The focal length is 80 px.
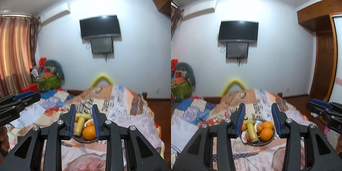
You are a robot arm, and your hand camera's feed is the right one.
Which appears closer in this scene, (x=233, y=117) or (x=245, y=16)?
(x=233, y=117)

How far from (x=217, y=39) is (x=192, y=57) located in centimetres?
63.4

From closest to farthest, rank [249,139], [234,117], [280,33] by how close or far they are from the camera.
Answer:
[234,117] < [249,139] < [280,33]

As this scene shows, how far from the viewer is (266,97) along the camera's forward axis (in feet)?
2.578

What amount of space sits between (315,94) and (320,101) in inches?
91.89

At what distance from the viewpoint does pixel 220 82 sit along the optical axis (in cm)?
149.5

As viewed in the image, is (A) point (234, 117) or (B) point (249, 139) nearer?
(A) point (234, 117)

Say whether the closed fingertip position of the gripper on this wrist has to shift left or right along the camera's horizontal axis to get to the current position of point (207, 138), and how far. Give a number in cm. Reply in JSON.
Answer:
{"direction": "left", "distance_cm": 5.4}

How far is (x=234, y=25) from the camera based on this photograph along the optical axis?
1.151 meters

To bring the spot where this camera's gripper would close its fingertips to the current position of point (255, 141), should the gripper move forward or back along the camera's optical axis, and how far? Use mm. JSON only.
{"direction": "forward", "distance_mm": 184}

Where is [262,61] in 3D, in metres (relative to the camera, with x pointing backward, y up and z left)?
(-1.561, 0.486, -0.115)

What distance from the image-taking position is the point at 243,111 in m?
0.114

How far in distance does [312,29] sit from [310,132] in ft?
8.558

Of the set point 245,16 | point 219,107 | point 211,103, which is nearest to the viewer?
point 219,107

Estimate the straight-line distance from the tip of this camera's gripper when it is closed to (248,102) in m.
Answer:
0.555

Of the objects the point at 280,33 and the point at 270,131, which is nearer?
the point at 270,131

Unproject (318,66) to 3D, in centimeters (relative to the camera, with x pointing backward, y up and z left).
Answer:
(-170.9, 52.9, -171.5)

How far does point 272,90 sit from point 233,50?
1194 mm

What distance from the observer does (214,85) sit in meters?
1.475

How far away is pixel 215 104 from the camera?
934 millimetres

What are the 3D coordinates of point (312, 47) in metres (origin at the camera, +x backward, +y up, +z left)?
(-1.741, 1.105, -1.603)

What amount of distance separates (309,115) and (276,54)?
146.9cm

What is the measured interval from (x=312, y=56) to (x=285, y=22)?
1218 mm

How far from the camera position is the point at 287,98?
202.6 cm

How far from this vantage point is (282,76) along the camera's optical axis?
70.40 inches

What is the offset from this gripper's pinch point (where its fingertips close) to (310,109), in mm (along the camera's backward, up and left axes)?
(-6, -16, -109)

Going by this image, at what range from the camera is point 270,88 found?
181.1 cm
